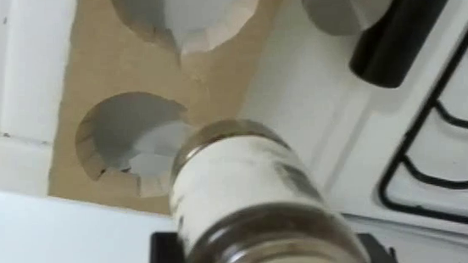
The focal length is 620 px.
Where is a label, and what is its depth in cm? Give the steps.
Position in the image: (244, 173)
Edges: (170, 206), (302, 168)
Size in pixels = sqrt((302 - 170)^2 + (206 - 168)^2) = 137 px
Physical size: about 3.9 cm
Distance from the camera = focal length * physical size / size in pixels = 620 * 3.9 / 137 = 17.6 cm
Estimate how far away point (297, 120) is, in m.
0.480
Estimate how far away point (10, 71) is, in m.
0.451
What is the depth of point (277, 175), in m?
0.165
